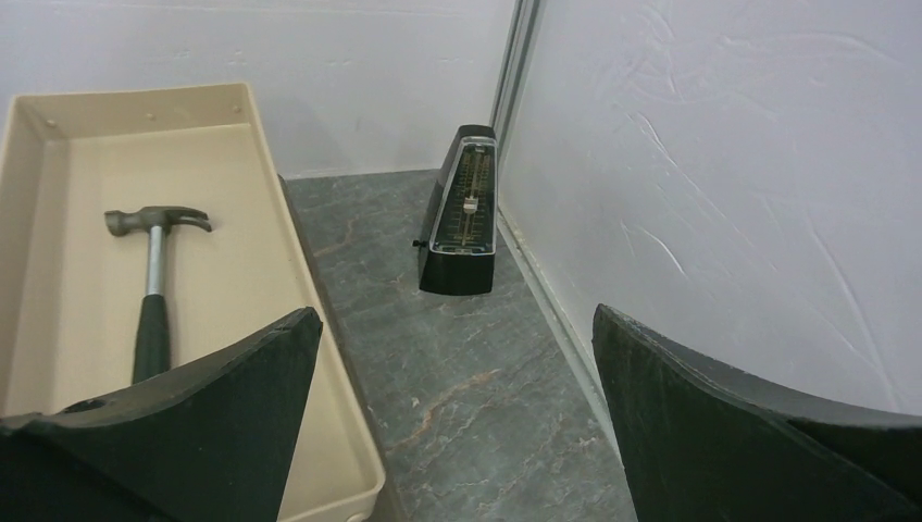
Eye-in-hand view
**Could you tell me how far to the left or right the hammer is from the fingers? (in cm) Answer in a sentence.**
The side offset from the fingertips to the hammer works out to 22.9 cm left.

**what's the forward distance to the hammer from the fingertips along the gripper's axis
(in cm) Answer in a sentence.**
The approach depth from the fingertips to the hammer is about 16.7 cm.

